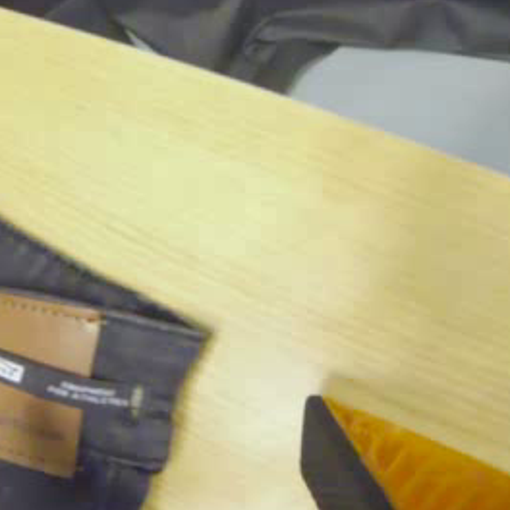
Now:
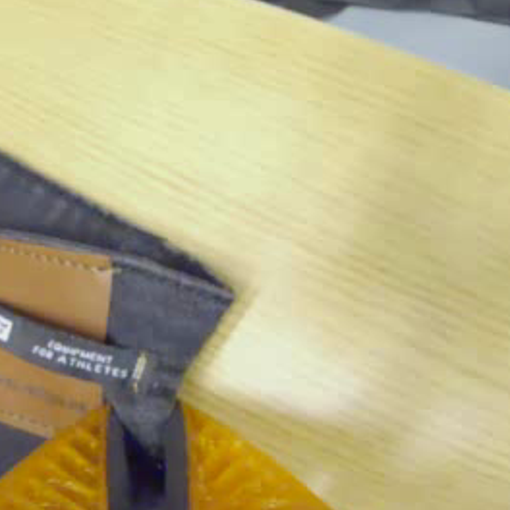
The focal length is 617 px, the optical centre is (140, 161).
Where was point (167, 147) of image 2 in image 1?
[132, 209]
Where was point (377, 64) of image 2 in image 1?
[317, 133]
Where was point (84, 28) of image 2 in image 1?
[62, 99]
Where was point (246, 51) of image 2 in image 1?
[202, 122]
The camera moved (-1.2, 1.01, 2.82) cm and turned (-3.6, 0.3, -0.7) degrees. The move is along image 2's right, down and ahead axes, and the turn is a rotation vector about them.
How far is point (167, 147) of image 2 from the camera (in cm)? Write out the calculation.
Same point in image 1: (132, 209)
Lens distortion: too large to triangulate
Depth ≈ 18.6 cm
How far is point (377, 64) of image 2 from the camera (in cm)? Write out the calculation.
Same point in image 1: (317, 133)
Lens distortion: too large to triangulate
Depth ≈ 17.2 cm
